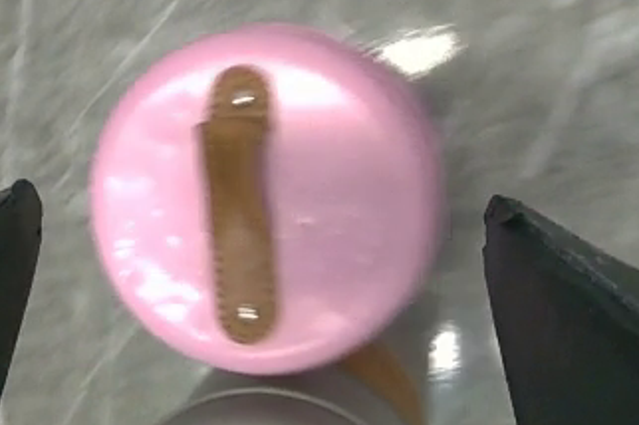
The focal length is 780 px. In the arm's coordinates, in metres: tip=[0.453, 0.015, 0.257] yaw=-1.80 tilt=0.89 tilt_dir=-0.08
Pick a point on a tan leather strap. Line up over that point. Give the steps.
Tan leather strap: pixel (235, 134)
Spot straight below the gripper: (323, 178)
Gap right in the image ~ -0.025 m
Gap up in the image ~ 0.013 m
Image right, in the arm's axes = (cos(yaw), sin(yaw)) = (cos(-1.80), sin(-1.80)) = (-0.227, -0.974)
Image up, in the arm's axes = (-sin(yaw), cos(yaw)) = (0.974, -0.227)
Move = gap right * image right + gap up * image up = -0.025 * (-0.227, -0.974) + 0.013 * (0.974, -0.227) = (0.018, 0.021) m
Target = tip + move = (0.453, 0.015) + (0.018, 0.021) = (0.471, 0.036) m
Length of the move = sqrt(0.018**2 + 0.021**2) = 0.028 m
Lined up before the move (within 0.02 m)? 0.028 >= 0.02, so no
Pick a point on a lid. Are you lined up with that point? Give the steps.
Lid: pixel (268, 187)
Spot straight below the gripper: (323, 178)
Gap right in the image ~ -0.016 m
Gap up in the image ~ -0.003 m
Image right, in the arm's axes = (cos(yaw), sin(yaw)) = (cos(-1.80), sin(-1.80)) = (-0.227, -0.974)
Image up, in the arm's axes = (-sin(yaw), cos(yaw)) = (0.974, -0.227)
Move = gap right * image right + gap up * image up = -0.016 * (-0.227, -0.974) + (-0.003) * (0.974, -0.227) = (0.001, 0.016) m
Target = tip + move = (0.453, 0.015) + (0.001, 0.016) = (0.454, 0.031) m
Length of the move = sqrt(0.001**2 + 0.016**2) = 0.016 m
Lined up (within 0.02 m)? 0.016 < 0.02, so yes
